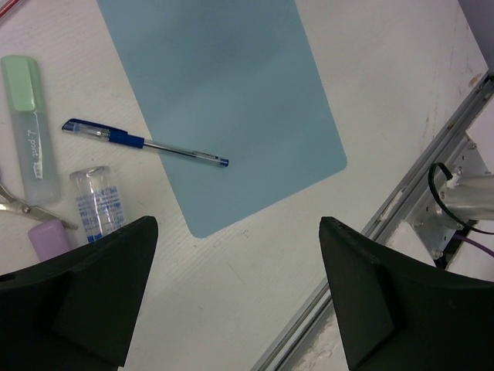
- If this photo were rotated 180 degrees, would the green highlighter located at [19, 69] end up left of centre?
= no
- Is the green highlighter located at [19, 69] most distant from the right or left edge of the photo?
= right
